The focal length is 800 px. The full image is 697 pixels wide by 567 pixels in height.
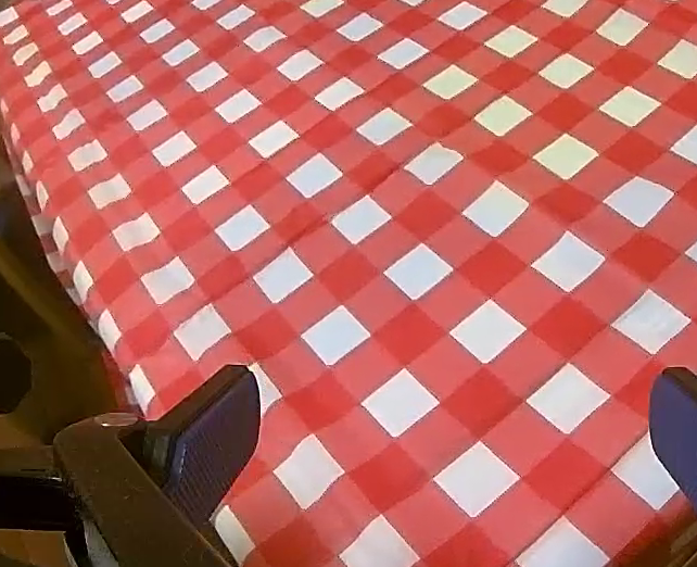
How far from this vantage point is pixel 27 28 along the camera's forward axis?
0.76 metres

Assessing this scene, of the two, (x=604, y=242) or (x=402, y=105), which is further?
(x=402, y=105)

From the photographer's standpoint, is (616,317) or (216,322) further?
(216,322)

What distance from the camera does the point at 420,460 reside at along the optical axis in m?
0.35

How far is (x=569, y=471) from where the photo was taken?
0.33 m

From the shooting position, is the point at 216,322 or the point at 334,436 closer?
the point at 334,436

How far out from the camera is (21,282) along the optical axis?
4.389ft

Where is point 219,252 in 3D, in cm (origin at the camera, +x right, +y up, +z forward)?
(-7.6, 1.7, 47.6)

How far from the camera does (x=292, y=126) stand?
52.7cm

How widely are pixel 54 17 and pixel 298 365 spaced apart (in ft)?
1.75

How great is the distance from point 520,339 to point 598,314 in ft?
0.13

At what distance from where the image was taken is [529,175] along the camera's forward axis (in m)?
0.44

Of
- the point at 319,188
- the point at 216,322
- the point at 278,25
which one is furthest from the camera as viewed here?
the point at 278,25

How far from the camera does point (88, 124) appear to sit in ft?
1.99

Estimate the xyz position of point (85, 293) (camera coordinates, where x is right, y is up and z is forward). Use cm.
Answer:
(-16.7, -0.9, 49.7)

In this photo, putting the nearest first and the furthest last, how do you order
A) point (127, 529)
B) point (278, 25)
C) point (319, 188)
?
1. point (127, 529)
2. point (319, 188)
3. point (278, 25)

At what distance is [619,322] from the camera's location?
14.30 inches

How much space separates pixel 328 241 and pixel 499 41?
0.19 meters

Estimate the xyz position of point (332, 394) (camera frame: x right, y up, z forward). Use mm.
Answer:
(-8, -54, 392)

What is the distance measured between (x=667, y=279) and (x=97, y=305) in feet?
1.07

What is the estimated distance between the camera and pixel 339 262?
44.3cm

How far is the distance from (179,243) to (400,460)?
210 mm

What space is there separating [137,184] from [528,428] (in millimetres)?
323
